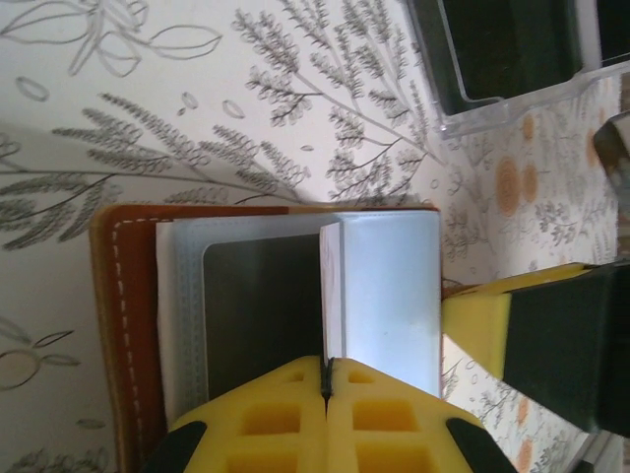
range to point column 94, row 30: 0.087 m
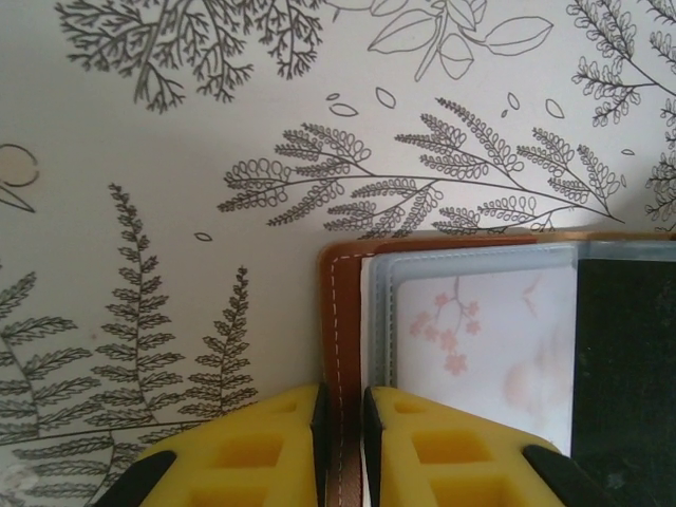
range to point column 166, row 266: 0.081 m
